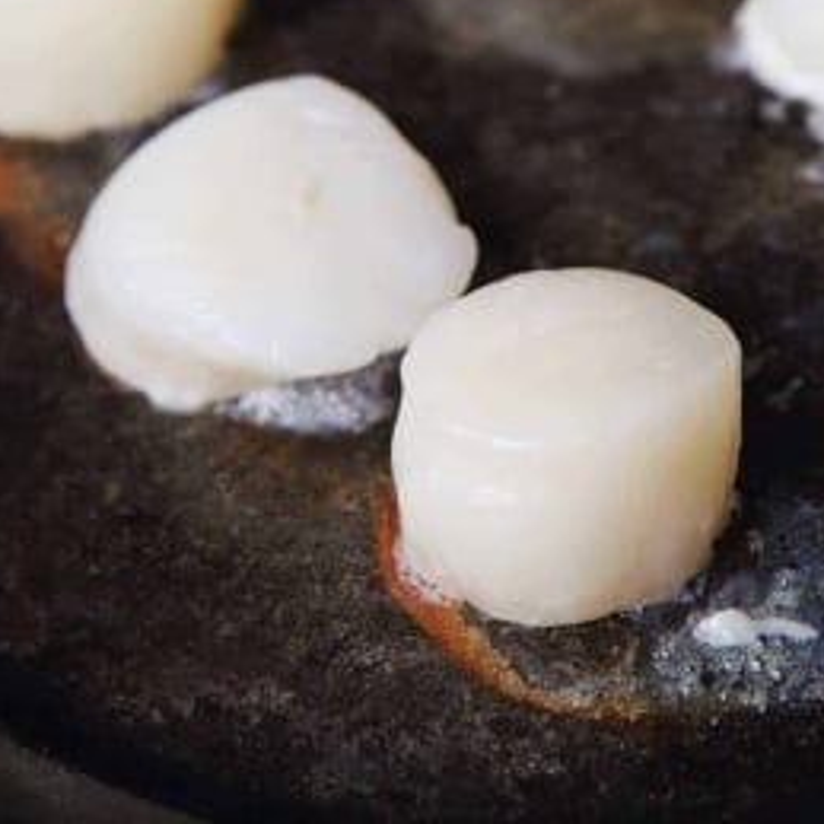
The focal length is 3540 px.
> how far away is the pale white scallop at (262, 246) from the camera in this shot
313 mm.
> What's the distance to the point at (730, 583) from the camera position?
298 mm.
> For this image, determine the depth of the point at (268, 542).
305 mm.
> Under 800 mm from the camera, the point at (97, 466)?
Yes.
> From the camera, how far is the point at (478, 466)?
291 mm.
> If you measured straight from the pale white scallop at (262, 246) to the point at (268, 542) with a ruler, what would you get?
26 mm.
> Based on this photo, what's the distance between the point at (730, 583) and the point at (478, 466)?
24 mm.
